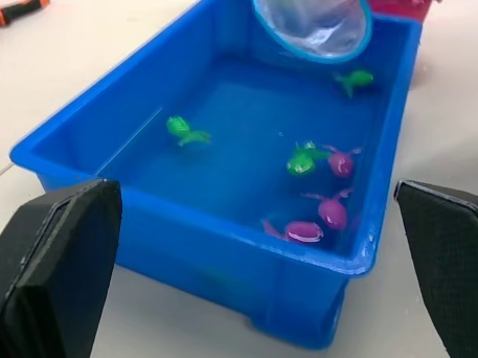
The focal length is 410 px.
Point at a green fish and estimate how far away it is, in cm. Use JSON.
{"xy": [358, 79], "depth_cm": 37.4}
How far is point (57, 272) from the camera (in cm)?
6.1
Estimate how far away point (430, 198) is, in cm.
8.4
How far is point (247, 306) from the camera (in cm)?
23.2
